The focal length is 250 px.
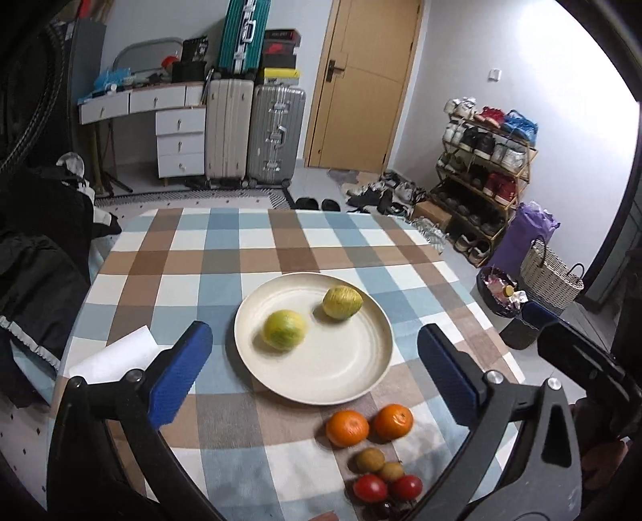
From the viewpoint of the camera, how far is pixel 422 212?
5.778 feet

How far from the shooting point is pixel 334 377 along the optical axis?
29.7cm

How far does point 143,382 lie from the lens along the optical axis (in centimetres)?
5.8

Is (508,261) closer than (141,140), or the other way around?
(508,261)

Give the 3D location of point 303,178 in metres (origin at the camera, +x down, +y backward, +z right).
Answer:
(-0.699, -2.283, -0.107)

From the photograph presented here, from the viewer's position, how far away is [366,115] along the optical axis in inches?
92.45

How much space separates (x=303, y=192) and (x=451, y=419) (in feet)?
6.436

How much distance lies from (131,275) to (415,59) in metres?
3.163

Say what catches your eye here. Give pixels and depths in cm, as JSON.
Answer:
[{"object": "white paper", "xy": [116, 353], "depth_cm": 20.6}, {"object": "shoe rack", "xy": [486, 168], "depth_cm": 142.1}, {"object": "checked tablecloth", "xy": [225, 249], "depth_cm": 47.5}, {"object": "cream plate", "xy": [353, 373], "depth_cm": 30.3}]

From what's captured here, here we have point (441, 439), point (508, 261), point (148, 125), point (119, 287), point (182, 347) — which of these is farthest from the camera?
point (148, 125)

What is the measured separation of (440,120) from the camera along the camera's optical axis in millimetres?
2005

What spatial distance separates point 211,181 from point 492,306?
2.033m

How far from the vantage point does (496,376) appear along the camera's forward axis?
60 mm

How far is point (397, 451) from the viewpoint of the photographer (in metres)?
0.217

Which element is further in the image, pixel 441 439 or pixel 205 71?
pixel 205 71

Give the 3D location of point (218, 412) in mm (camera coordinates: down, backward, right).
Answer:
(189, -231, -114)

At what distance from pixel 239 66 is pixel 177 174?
3.228 feet

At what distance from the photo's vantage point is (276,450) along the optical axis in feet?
0.680
